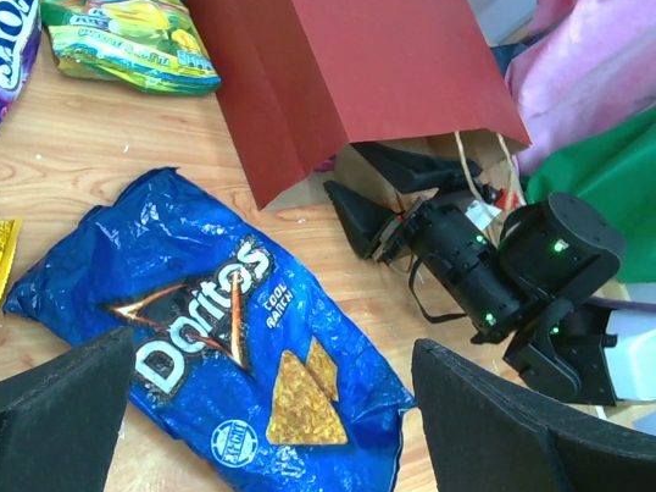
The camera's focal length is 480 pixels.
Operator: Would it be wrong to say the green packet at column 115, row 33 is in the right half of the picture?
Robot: yes
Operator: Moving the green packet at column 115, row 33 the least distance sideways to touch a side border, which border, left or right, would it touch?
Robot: left
